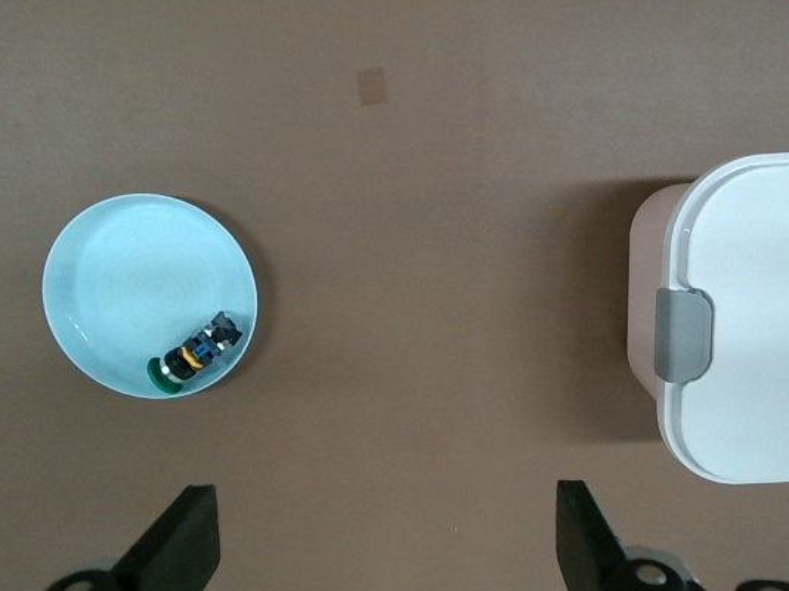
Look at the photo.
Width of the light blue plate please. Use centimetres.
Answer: 18.7 cm
